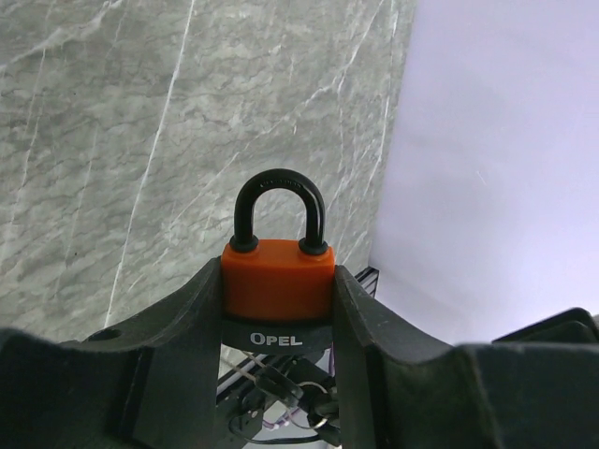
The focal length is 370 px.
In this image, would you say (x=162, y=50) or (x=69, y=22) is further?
(x=162, y=50)

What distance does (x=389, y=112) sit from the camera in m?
0.57

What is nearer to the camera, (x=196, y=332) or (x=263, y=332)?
(x=196, y=332)

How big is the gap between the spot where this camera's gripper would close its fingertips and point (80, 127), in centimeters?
16.9

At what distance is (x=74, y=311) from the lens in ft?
0.85

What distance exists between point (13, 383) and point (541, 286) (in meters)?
0.67

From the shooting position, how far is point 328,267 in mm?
130

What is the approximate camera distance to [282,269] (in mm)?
128

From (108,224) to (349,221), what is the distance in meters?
0.38

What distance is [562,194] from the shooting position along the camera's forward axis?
51.6 cm

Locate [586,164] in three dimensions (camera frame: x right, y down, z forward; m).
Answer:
(0.390, -0.085, 0.490)

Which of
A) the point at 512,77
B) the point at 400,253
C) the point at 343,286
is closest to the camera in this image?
the point at 343,286

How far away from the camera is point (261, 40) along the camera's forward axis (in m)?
0.32

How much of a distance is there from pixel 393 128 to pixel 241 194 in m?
0.52

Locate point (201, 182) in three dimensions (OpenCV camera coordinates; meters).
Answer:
(-0.083, -0.038, 0.315)

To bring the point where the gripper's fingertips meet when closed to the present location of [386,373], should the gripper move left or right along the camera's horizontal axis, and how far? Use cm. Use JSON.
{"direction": "right", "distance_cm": 2.0}

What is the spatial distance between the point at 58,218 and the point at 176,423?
7.90 inches

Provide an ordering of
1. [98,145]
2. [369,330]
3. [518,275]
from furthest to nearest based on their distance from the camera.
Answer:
[518,275], [98,145], [369,330]

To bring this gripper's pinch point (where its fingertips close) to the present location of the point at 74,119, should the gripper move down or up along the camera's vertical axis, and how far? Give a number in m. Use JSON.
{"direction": "up", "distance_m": 0.083}

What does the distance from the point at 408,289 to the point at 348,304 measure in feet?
2.13

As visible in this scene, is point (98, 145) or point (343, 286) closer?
point (343, 286)

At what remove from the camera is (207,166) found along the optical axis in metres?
0.31

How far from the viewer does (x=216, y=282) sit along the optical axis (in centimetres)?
12.1

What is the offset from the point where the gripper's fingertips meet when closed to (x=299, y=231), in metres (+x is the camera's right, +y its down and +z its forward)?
(0.008, -0.012, 0.318)

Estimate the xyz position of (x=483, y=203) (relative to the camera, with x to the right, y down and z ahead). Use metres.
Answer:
(0.296, -0.037, 0.583)

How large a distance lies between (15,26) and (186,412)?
0.21 m

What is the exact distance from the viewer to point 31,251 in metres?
0.22
